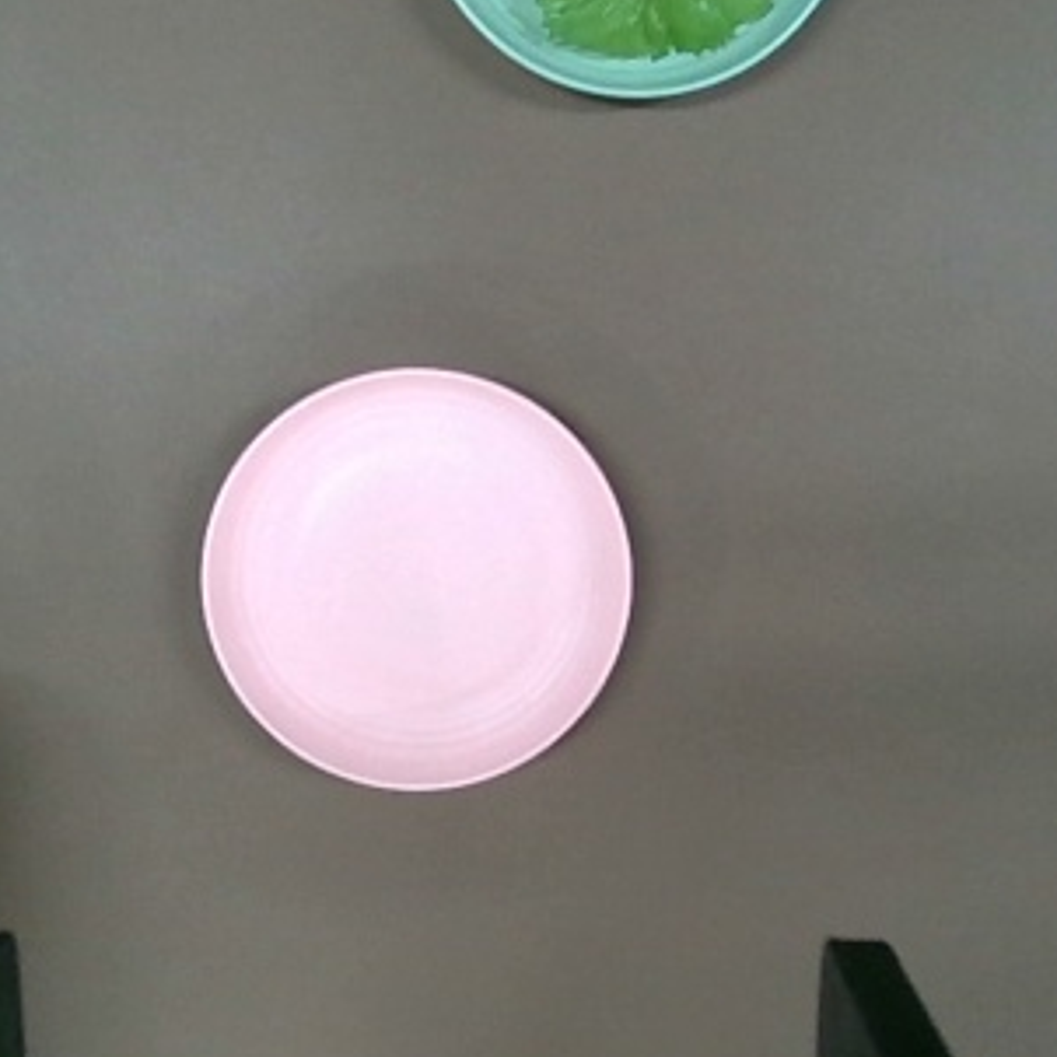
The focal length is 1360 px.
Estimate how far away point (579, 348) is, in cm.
64.0
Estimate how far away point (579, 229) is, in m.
0.63
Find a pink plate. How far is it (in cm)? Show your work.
Position in the image: (418, 579)
Endpoints: (201, 581), (631, 581)
Size in the image = 631 - 201 = 430 px
Real size ≈ 20.0 cm
Distance = focal length × real size / size in the image = 1360 × 20.0 / 430 = 63.3 cm
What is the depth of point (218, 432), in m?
0.64
